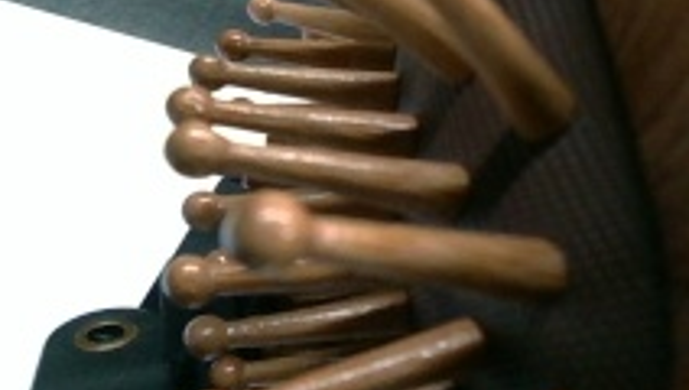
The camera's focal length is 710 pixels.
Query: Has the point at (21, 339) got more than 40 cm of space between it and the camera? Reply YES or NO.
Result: NO
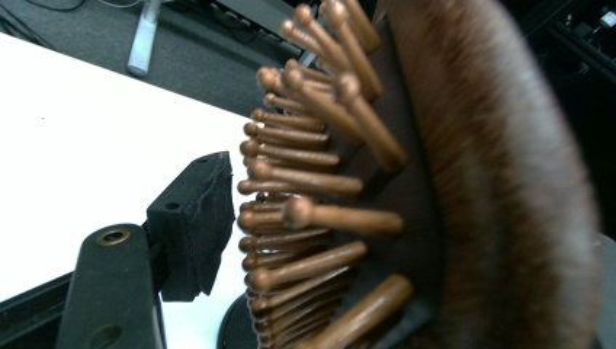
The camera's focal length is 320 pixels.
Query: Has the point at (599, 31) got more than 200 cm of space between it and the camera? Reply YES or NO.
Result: NO
